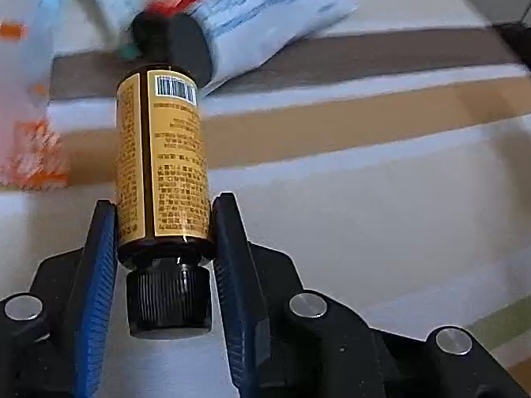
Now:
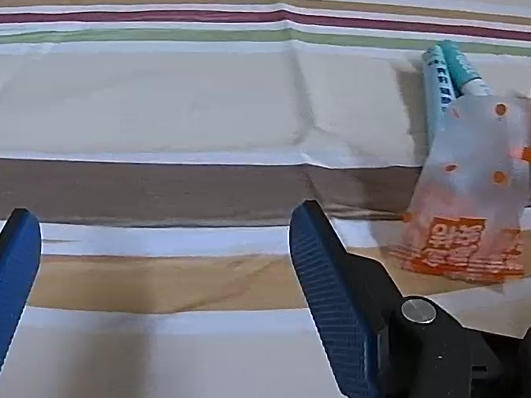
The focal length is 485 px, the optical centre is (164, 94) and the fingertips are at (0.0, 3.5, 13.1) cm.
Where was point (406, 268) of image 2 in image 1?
out of view
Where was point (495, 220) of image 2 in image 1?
[1, 112]
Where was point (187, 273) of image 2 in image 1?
out of view
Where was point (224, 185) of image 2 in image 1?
out of view
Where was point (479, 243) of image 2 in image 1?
out of view
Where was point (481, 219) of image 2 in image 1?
out of view
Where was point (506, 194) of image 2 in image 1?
out of view
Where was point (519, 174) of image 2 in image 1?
[7, 55]
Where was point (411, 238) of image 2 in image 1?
out of view
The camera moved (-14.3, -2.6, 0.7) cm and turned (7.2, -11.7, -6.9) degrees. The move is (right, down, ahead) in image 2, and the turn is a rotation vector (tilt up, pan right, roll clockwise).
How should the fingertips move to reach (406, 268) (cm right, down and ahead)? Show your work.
Same point in image 1: out of view, so can't triangulate
Depth ~ 15.6 cm
Right of the camera ~ 9.0 cm
Down from the camera ~ 6.5 cm
From the fingertips = (right, down, depth) - fingertips = (9.0, 6.5, 15.6) - (0.0, 3.5, 13.1) = (9.0, 3.0, 2.5) cm
Between the fingers? no
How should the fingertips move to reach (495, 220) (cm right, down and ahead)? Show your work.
Same point in image 1: (1, 112)
Lens distortion: too large to triangulate
Depth ~ 14.2 cm
Right of the camera ~ 12.0 cm
Down from the camera ~ 4.6 cm
From the fingertips = (right, down, depth) - fingertips = (12.0, 4.6, 14.2) - (0.0, 3.5, 13.1) = (12.0, 1.1, 1.1) cm
Between the fingers? no
